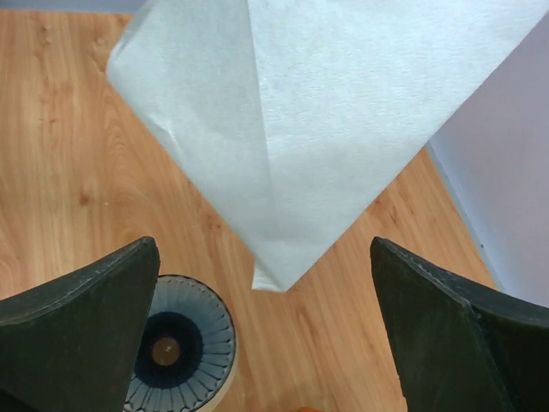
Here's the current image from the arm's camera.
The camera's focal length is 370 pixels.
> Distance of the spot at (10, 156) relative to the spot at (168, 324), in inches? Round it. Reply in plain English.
That's roughly 13 inches.
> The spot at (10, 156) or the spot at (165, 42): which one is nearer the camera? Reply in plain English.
That would be the spot at (165, 42).
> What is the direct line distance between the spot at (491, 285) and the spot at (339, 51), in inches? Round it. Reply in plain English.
Just about 25 inches.
